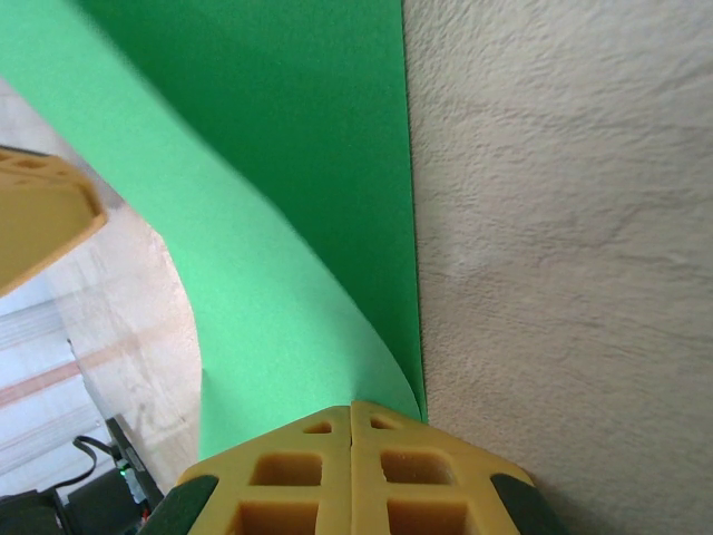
Prompt: Checking: how far is the spot at pixel (382,103) from my camera right now, in cm? No need to be exact. Format: JSON
Response: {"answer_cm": 6}

Prompt: The spot at pixel (353,483) and the spot at pixel (382,103): distance, in cm? No need to be exact. Format: JSON
Response: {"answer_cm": 5}

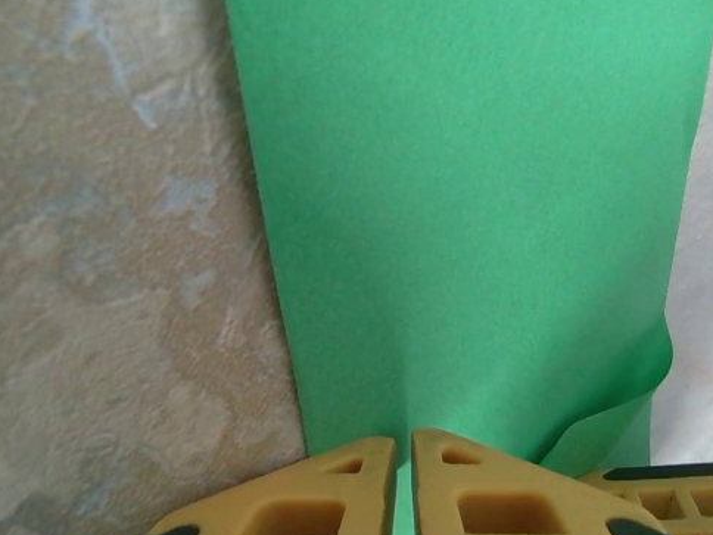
Prompt: Checking: how far is the spot at pixel (382,140) from my camera right now, in cm? No need to be exact. Format: JSON
Response: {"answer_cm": 7}

Prompt: The spot at pixel (379,475) and the spot at pixel (588,285): distance, in cm? No need to be exact. Format: JSON
Response: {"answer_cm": 6}

